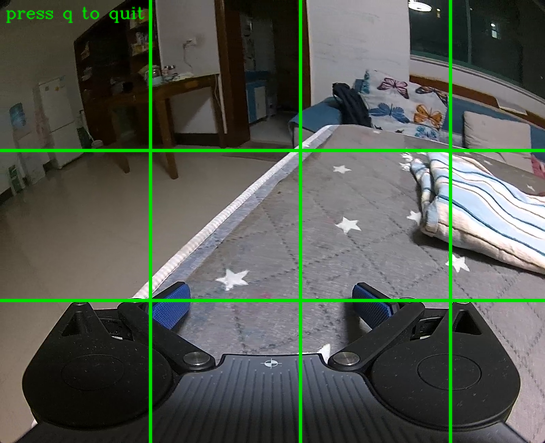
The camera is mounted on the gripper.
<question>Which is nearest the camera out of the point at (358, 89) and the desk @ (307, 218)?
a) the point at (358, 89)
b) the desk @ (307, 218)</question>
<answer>b) the desk @ (307, 218)</answer>
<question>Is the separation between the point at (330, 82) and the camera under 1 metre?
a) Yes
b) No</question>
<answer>b) No</answer>
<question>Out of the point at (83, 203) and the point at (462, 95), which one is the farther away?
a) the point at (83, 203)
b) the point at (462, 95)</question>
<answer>a) the point at (83, 203)</answer>
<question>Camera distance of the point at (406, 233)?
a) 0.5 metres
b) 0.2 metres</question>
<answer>b) 0.2 metres</answer>
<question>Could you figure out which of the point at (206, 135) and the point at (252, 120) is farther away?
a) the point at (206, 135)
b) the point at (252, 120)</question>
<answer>b) the point at (252, 120)</answer>
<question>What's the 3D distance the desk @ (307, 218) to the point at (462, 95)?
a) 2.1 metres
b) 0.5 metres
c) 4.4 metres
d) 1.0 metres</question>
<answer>a) 2.1 metres</answer>
